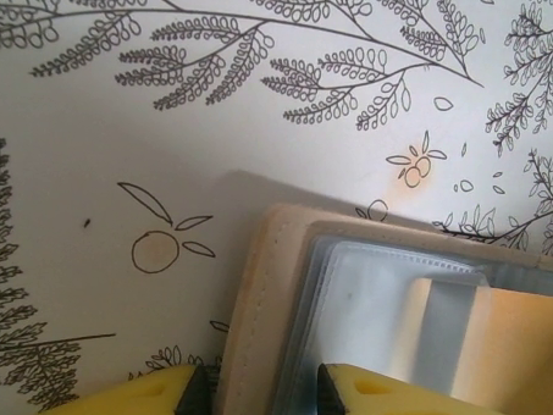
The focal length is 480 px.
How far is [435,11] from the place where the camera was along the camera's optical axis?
0.354 ft

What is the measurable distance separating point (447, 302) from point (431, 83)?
51 millimetres

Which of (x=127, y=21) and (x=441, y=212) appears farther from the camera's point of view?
(x=441, y=212)

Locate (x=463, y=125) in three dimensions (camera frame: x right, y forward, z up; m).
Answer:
(0.046, 0.120, 0.020)

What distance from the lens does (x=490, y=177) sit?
0.426 feet

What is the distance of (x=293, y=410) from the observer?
0.096 m

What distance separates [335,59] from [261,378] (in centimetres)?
6.5

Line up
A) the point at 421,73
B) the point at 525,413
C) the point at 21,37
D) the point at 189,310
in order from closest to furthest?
the point at 21,37
the point at 189,310
the point at 421,73
the point at 525,413

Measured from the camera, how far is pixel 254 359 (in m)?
0.090

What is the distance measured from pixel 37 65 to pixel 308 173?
0.174 ft

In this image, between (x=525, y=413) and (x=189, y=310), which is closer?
(x=189, y=310)

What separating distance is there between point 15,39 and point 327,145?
0.194 ft

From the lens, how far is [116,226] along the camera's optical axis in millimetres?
78

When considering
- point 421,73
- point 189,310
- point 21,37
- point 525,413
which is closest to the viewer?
point 21,37

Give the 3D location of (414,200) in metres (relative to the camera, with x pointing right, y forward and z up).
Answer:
(0.033, 0.116, 0.002)

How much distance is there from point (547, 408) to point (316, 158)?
98mm

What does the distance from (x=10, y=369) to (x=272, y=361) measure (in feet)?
0.151

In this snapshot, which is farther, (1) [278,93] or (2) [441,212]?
(2) [441,212]

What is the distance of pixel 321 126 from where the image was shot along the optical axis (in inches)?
3.82

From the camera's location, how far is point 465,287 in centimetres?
11.7

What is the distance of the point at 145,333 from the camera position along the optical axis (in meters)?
0.085

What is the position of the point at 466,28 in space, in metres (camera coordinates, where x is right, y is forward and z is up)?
(0.045, 0.114, 0.042)

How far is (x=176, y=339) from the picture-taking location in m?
0.088
